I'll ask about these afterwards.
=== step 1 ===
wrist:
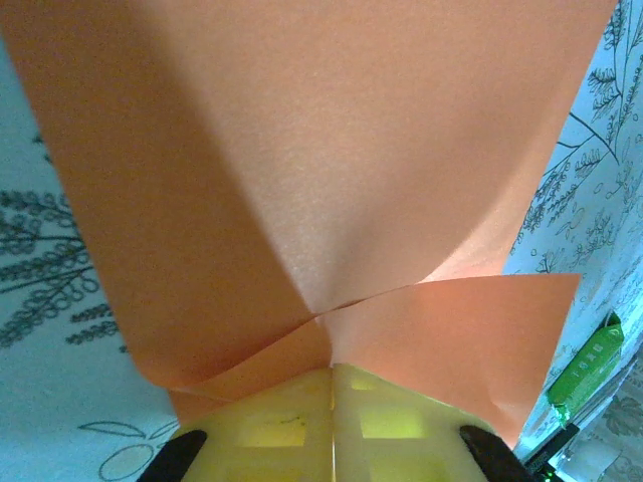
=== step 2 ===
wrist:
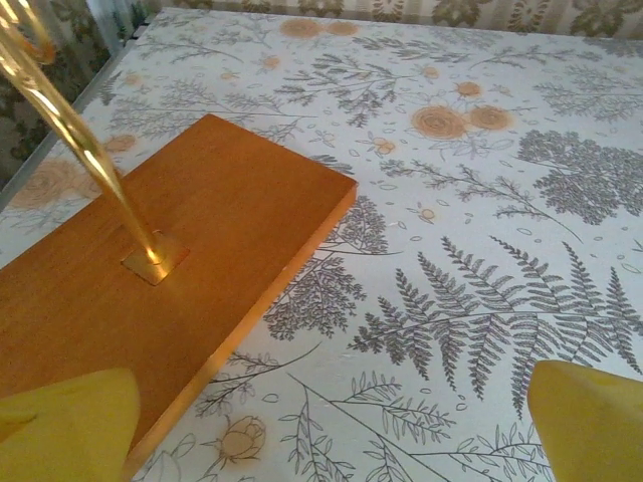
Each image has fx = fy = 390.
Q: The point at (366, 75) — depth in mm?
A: approx. 335 mm
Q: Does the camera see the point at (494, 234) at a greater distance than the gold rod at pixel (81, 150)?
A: yes
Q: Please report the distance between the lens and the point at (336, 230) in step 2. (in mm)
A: approx. 236 mm
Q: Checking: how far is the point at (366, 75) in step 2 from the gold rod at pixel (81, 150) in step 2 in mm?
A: approx. 254 mm
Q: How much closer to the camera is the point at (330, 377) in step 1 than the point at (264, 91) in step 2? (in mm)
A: 237 mm
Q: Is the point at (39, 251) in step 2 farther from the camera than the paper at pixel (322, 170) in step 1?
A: yes
